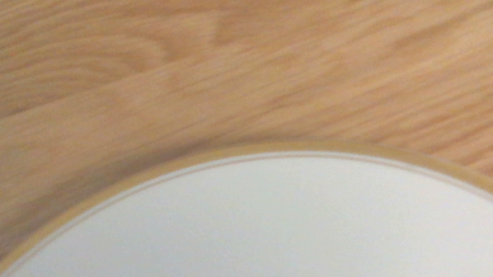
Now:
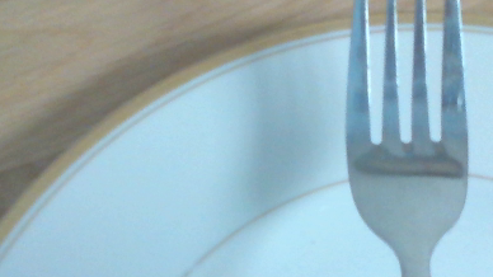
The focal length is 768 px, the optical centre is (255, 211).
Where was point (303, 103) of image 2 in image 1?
[198, 219]
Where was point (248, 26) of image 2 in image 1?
[184, 142]
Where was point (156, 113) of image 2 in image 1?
[75, 226]
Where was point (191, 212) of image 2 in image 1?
out of view
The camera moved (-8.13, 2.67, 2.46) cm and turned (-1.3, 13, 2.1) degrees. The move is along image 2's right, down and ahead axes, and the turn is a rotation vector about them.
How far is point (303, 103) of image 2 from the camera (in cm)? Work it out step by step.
Match in image 1: (198, 219)
Lens distortion: small
Without the rotation = (198, 219) rotated by (1.3, -13, -2.1) degrees = (17, 207)
Disparity in x = 17 - 303 = -286 px
Pixels from centre = 17 - 255 = -238 px
Depth = (focal length · move right - pixels from centre · move ahead) / disparity = (768 · (-8.13) - (-238) · 2.46) / (-286) = (-6243.84 - (-585.48)) / (-286) = -5658.36 / (-286) = 19.8 cm
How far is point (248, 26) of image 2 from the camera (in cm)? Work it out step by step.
Match in image 1: (184, 142)
Lens distortion: small
Without the rotation = (184, 142) rotated by (1.3, -13, -2.1) degrees = (-2, 127)
Disparity in x = -2 - 248 = -250 px
Pixels from centre = -2 - 255 = -257 px
Depth = (focal length · move right - pixels from centre · move ahead) / disparity = (768 · (-8.13) - (-257) · 2.46) / (-250) = (-6243.84 - (-632.22)) / (-250) = -5611.62 / (-250) = 22.4 cm
